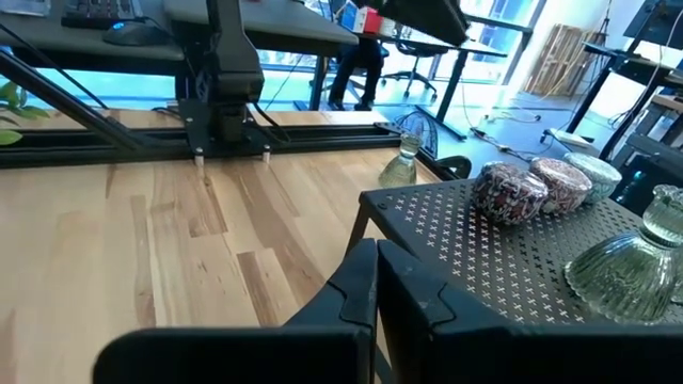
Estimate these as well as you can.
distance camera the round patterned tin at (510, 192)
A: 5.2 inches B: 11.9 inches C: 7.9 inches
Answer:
B: 11.9 inches
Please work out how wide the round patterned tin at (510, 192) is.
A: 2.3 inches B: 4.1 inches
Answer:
A: 2.3 inches
